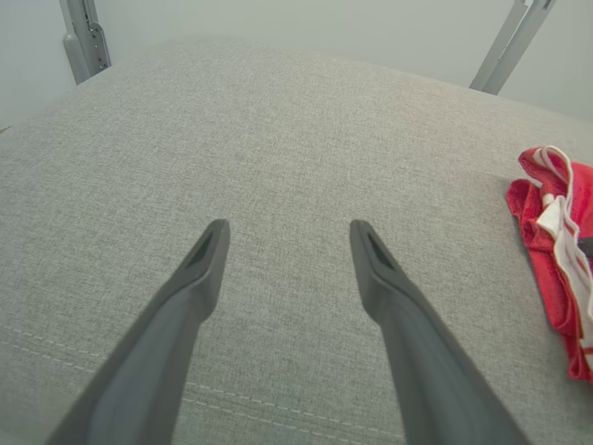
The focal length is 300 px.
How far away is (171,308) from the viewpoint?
0.071 metres

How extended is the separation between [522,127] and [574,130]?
0.097m

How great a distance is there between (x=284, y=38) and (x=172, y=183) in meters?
0.658

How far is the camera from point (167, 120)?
0.250 meters

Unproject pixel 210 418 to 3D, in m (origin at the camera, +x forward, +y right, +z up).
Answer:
(0.142, -0.041, -0.093)

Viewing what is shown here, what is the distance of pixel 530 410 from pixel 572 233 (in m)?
0.112

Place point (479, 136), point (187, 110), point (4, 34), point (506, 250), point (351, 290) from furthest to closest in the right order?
point (4, 34) → point (479, 136) → point (187, 110) → point (506, 250) → point (351, 290)

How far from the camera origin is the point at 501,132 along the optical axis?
327 mm

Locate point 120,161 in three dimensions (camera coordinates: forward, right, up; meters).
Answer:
(0.210, -0.129, 0.044)

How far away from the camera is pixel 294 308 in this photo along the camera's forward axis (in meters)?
0.171

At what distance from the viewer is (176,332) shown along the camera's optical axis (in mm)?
68

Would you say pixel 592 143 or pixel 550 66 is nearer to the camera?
pixel 592 143

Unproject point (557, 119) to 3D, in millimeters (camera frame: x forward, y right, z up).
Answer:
(398, 343, 135)

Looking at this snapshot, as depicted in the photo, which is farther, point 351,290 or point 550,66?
point 550,66

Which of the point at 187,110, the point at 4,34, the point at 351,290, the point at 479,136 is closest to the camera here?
the point at 351,290

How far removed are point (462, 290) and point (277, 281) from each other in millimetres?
115

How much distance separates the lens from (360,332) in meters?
0.170

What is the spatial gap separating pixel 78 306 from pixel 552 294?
0.276m

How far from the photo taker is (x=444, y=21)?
0.645 meters

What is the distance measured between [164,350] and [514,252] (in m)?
0.235

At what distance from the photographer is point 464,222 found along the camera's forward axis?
0.225m

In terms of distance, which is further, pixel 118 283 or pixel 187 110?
pixel 187 110

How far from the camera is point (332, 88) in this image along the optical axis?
0.335 metres
